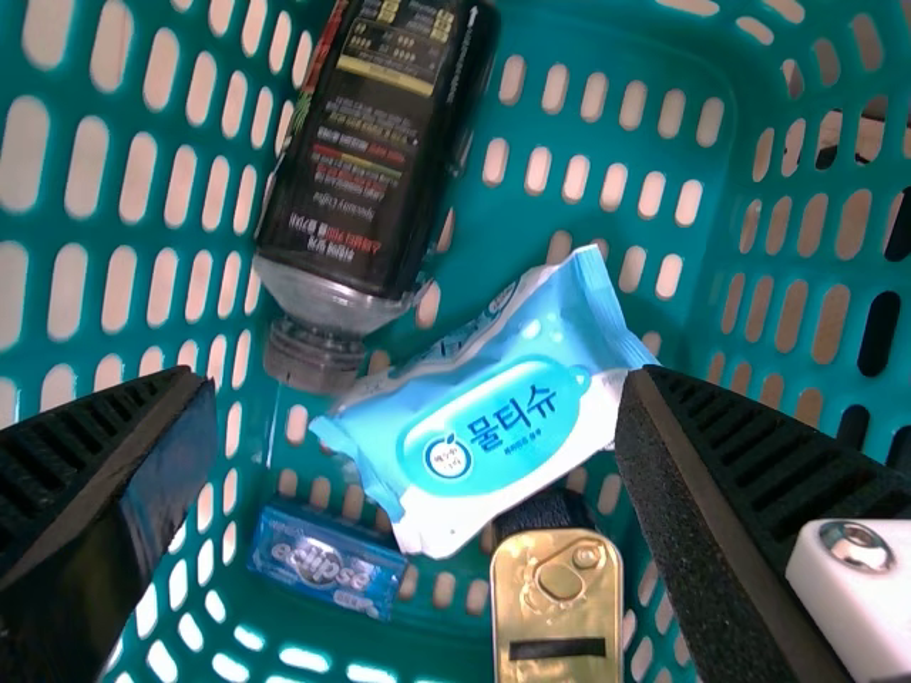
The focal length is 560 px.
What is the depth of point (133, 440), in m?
0.089
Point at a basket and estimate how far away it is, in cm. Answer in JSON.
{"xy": [652, 128], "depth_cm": 25.5}
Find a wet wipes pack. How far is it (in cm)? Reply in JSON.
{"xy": [460, 433], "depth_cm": 22.1}
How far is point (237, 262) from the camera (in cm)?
22.0
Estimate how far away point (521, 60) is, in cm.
25.3
